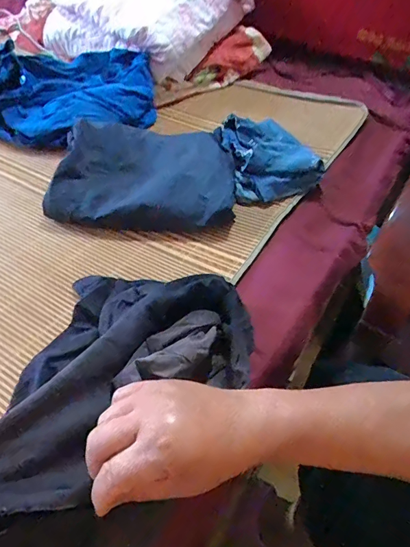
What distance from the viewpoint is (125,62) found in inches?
35.26

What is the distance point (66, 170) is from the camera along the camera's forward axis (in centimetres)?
65.6

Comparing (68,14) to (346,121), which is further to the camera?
(68,14)

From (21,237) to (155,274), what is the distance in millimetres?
222

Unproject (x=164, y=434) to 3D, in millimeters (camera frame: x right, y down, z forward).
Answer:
(-27, 107, 275)

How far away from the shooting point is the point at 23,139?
78.7cm

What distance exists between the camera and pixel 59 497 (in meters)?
0.297

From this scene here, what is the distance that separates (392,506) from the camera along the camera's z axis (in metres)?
0.455

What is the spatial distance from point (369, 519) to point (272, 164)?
49.5 cm

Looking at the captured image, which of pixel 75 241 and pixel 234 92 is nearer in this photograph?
pixel 75 241

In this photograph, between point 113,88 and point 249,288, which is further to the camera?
point 113,88

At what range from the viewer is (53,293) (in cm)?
54.8

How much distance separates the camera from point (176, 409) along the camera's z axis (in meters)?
0.292

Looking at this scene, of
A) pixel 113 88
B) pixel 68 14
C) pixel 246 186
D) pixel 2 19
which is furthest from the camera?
pixel 2 19

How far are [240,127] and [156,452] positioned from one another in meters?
0.606

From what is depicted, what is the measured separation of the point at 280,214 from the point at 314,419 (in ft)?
1.291

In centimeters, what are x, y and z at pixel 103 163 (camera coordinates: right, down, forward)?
(-16.5, -17.9, 67.6)

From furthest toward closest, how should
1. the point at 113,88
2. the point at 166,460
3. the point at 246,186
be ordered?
the point at 113,88 → the point at 246,186 → the point at 166,460

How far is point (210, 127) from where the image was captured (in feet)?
2.823

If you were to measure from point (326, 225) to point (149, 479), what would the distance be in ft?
1.580

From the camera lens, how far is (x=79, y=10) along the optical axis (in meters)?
0.944

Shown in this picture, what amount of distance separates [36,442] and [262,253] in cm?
40.0

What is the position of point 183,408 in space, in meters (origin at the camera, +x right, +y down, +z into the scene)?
(-0.015, 0.096, 0.293)
